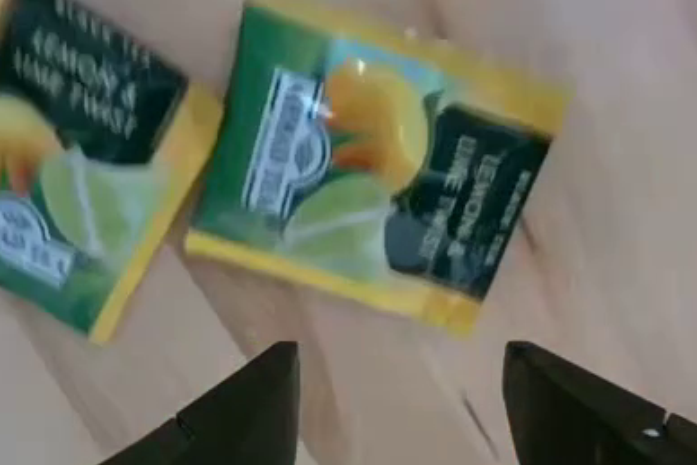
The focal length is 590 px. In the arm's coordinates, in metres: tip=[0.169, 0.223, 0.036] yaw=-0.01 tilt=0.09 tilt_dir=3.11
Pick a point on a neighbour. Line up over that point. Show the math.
Neighbour: pixel (47, 140)
Where the gripper would land: (415, 285)
Offset right in the image ≈ -0.088 m
Offset up in the image ≈ 0.037 m
Image right, in the arm's axes = (cos(yaw), sin(yaw)) = (cos(-0.01), sin(-0.01)) = (1.000, -0.010)
Image up, in the arm's axes = (-sin(yaw), cos(yaw)) = (0.010, 1.000)
Move = offset right · image right + offset up · image up = -0.088 · (1.000, -0.010) + 0.037 · (0.010, 1.000) = (-0.088, 0.038) m
Goal = tip + move = (0.169, 0.223) + (-0.088, 0.038) = (0.081, 0.261) m
Length of the move = √((-0.088)² + 0.038²) = 0.096 m
Lined up before moving (within 0.02 m)? 0.096 ≥ 0.02, so no
